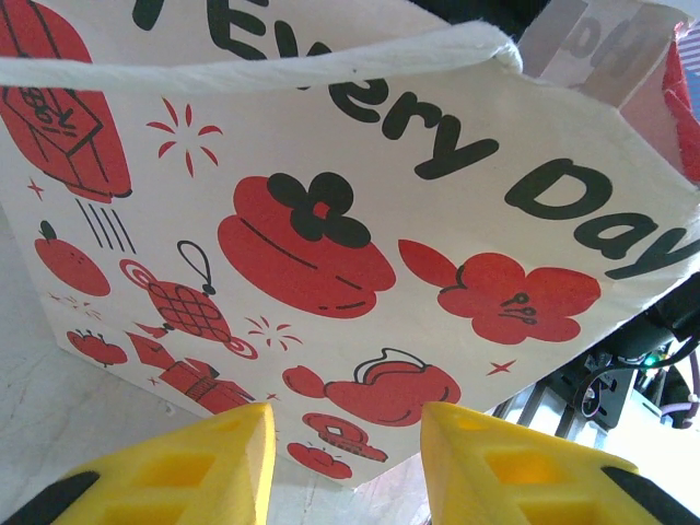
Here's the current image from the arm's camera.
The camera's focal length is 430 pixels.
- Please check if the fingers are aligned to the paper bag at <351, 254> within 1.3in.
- Yep.
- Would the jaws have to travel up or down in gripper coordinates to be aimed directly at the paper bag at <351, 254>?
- Up.
